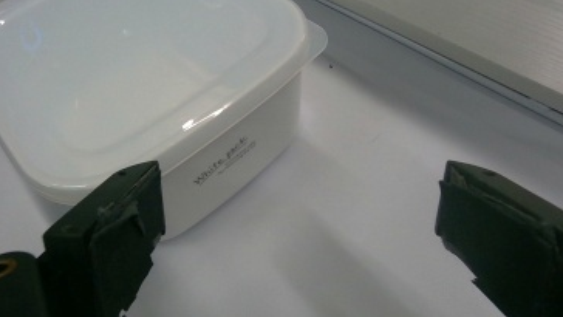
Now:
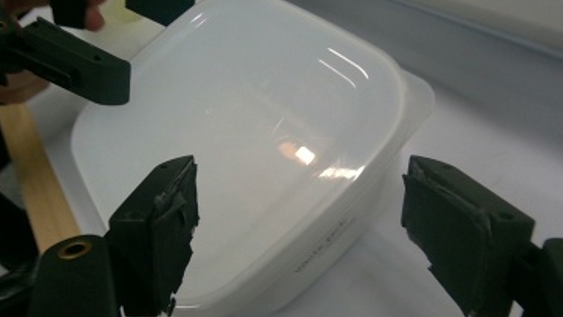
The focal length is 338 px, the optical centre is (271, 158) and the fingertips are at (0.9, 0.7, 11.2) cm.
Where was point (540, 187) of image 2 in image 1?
[407, 145]
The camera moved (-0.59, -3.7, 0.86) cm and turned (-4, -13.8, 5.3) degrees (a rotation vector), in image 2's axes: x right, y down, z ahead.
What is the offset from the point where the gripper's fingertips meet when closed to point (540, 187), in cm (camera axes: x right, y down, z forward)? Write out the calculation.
Match in image 1: (407, 145)
Lens distortion: small
Without the rotation = (407, 145) rotated by (4, 13.8, -5.3) degrees = (512, 99)
Disparity in y = 99 − 187 = -88 px
Pixels from centre = 99 − 158 = -59 px
Depth = (focal length × move down − pixels from centre × move ahead) / disparity = (338 × (-3.7) − (-59) × 0.86) / (-88) = (-1250.6 − (-50.74)) / (-88) = -1199.86 / (-88) = 13.6 cm
Right of the camera ≈ 11.0 cm
Down from the camera ≈ 1.2 cm
From the fingertips = (right, down, depth) − fingertips = (11.0, 1.2, 13.6) − (0.9, 0.7, 11.2) = (10.1, 0.5, 2.4) cm
Between the fingers? no
